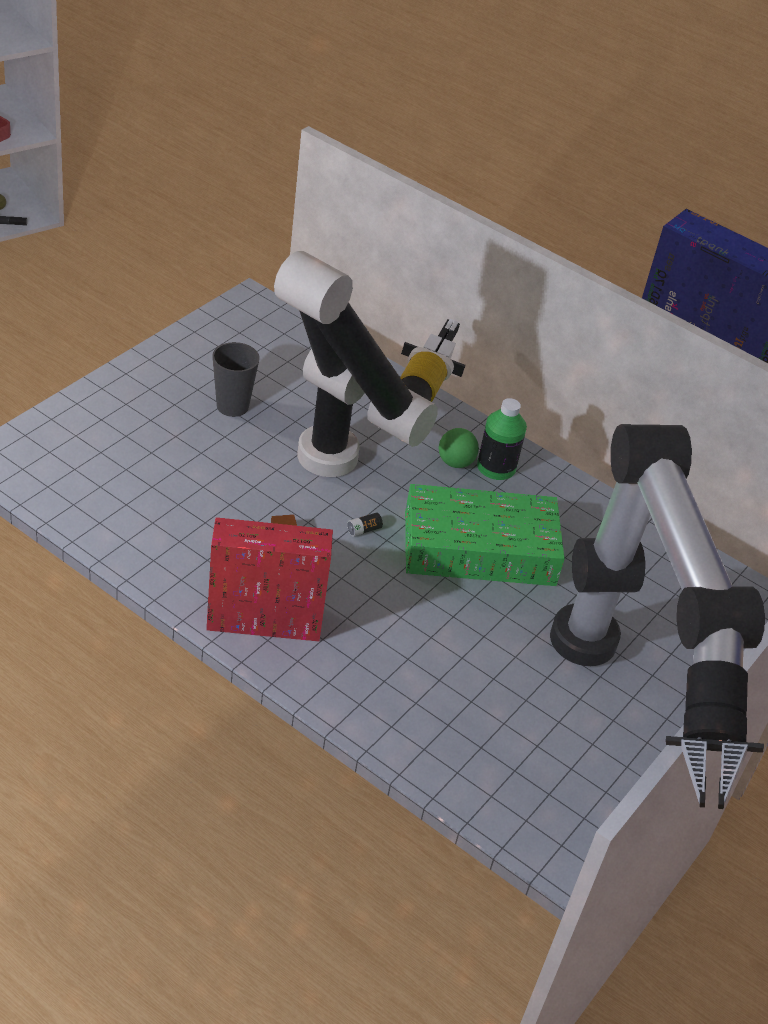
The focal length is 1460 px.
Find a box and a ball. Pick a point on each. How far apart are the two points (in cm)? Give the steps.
Box: pixel (483, 535), depth ≈ 223.2 cm
Ball: pixel (458, 448), depth ≈ 238.3 cm
Difference in the image plane ≈ 14.3 cm
Depth difference = 238.3 − 223.2 = 15.1 cm
Straight-line distance = √(difference in the image plane² + depth difference²) = √(14.3² + 15.1²) = 20.8 cm
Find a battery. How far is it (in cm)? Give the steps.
Location: (365, 524)
Opposite edges: (348, 529), (381, 519)
Span in pixels = √((381 − 348)² + (529 − 519)²) = 34 px
Actual span ≈ 5.6 cm
Depth = focal length × actual span / span in pixels = 1460 × 5.6 / 34 = 240.5 cm
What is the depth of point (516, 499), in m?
2.300
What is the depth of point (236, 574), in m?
2.026
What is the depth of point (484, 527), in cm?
224.5
